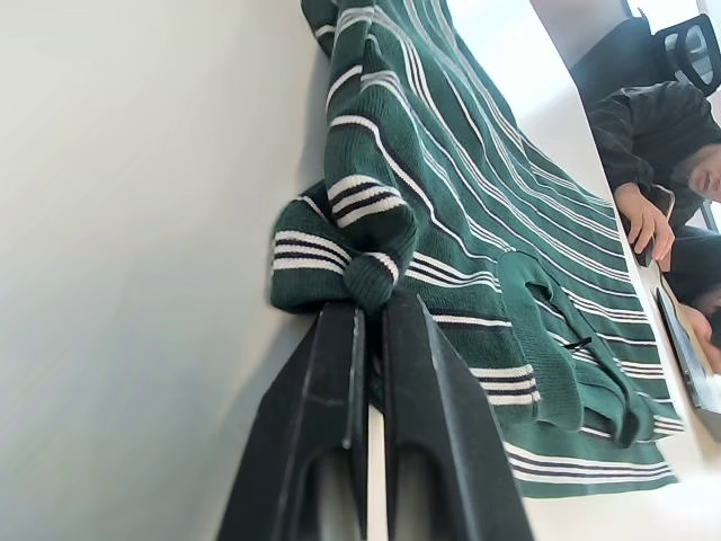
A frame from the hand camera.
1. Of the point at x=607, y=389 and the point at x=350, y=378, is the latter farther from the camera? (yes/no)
No
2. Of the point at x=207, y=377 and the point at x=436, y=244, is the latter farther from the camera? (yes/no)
Yes
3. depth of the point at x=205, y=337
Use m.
0.080
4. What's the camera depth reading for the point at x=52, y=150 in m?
0.074
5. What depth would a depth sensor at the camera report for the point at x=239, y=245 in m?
0.090
